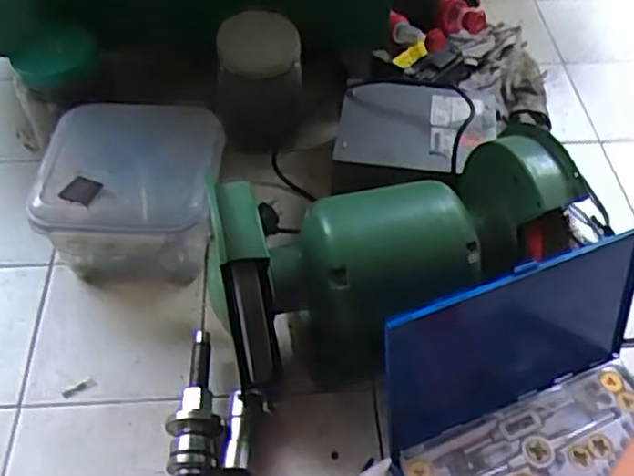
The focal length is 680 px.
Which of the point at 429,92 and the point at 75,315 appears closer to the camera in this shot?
the point at 75,315

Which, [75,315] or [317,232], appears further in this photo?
[75,315]

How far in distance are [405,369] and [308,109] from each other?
433mm

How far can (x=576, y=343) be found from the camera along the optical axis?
0.792m

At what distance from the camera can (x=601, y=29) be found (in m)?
1.289

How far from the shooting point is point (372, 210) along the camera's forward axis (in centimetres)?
69.9

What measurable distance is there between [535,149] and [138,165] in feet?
1.507

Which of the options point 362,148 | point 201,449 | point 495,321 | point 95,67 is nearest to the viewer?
point 201,449

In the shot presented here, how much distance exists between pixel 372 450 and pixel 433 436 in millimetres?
69

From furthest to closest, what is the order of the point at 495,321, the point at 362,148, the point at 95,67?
the point at 95,67 → the point at 362,148 → the point at 495,321

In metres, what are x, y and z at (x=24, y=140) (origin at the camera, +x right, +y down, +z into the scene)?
(-0.454, -0.150, 1.050)

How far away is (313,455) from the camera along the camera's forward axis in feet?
2.416

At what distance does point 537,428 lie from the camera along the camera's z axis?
708mm

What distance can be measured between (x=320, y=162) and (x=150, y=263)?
0.983 ft

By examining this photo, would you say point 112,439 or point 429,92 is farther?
point 429,92

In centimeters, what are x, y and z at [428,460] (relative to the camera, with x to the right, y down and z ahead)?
(11.2, 22.2, 67.9)

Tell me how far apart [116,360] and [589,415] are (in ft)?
1.762

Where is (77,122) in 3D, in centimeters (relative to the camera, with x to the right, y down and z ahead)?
(-29.4, -14.2, 83.3)

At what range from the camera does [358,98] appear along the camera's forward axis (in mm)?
942

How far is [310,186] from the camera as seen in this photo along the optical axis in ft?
3.277

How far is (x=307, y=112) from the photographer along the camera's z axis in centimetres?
101.8

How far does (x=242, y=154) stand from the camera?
1.007m

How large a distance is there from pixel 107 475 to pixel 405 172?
1.657 ft
